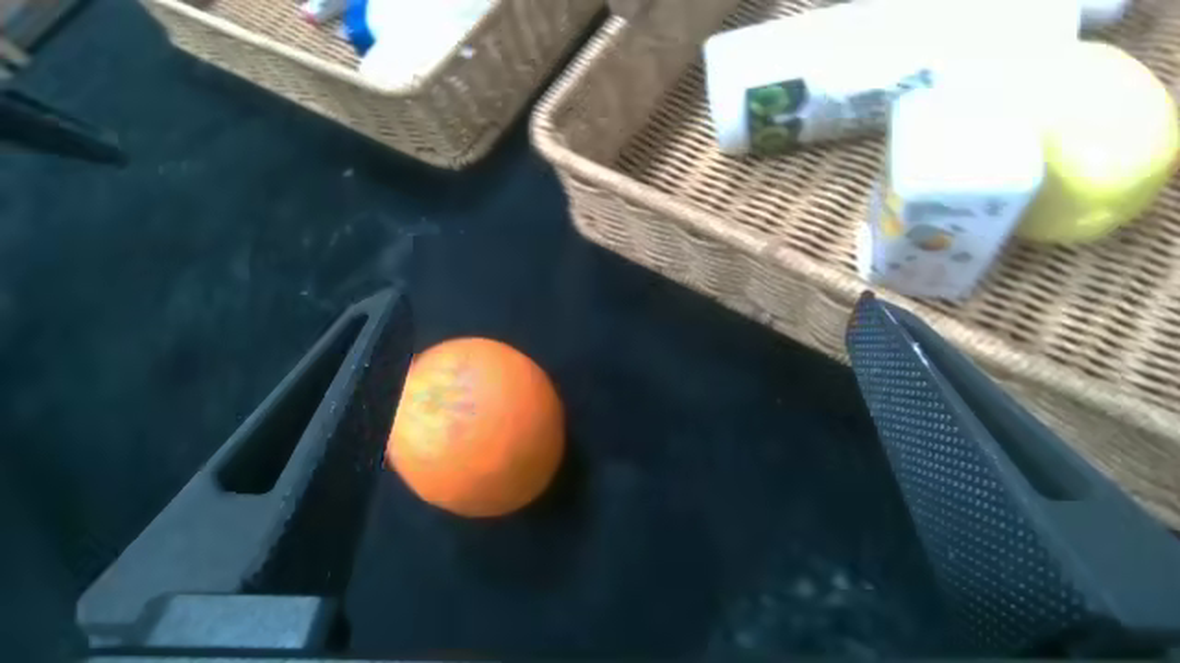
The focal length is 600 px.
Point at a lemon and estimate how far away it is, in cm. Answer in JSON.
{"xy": [1103, 107], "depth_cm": 21.0}
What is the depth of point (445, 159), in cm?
37.4
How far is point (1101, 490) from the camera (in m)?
0.078
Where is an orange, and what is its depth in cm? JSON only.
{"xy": [476, 435], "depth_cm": 22.6}
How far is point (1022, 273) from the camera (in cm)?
25.4
